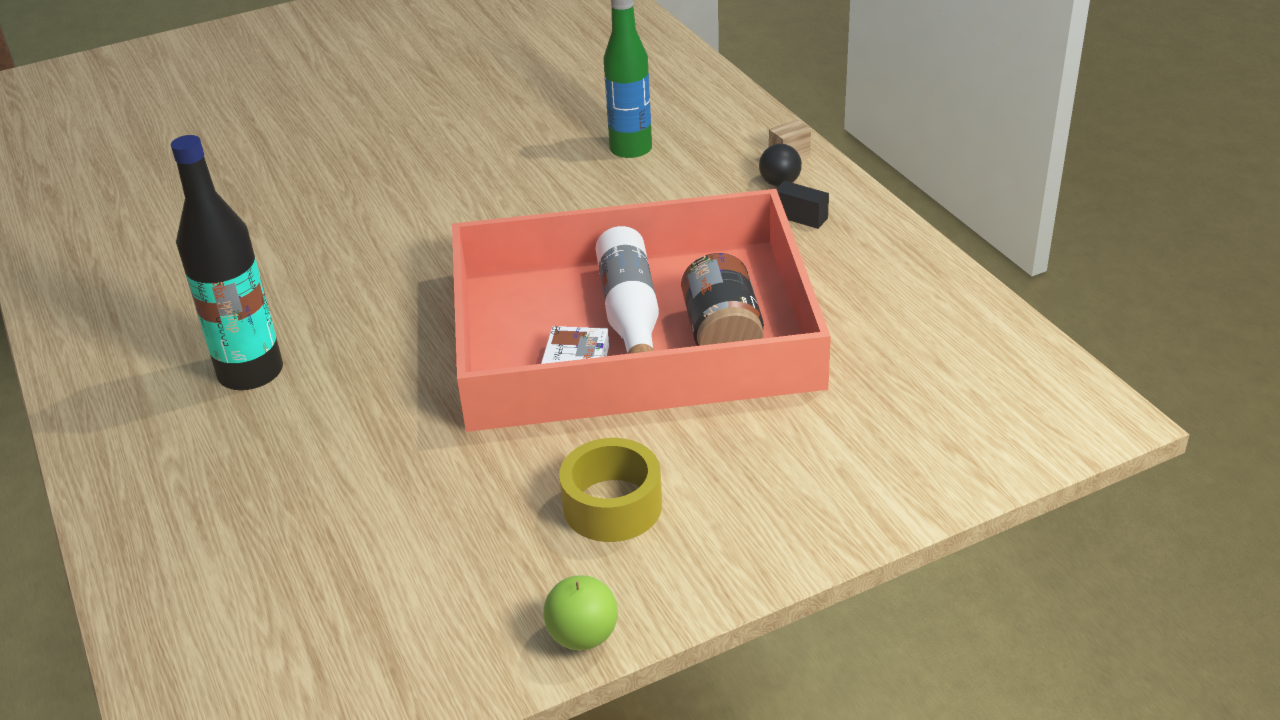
Of the jar at (721,300) and the ball at (780,164), which has the smaller depth? The jar.
Of the spot at pixel (757,340) and the block at (804,204), which has the smaller depth? The spot at pixel (757,340).
Of the spot at pixel (610,165) and the spot at pixel (647,34), which has the smaller depth? The spot at pixel (610,165).
Of the spot at pixel (364,37) and the spot at pixel (493,326), which has the smaller depth? The spot at pixel (493,326).
Where along the depth axis is the spot at pixel (70,92), counting from the camera, in metres? 2.21 metres.
Based on this photo, what's the distance between the block at (804,204) and the jar at (721,300), in metres? 0.29 metres.
Distance of the spot at pixel (539,100) from the lens, in metres? 2.12 metres.
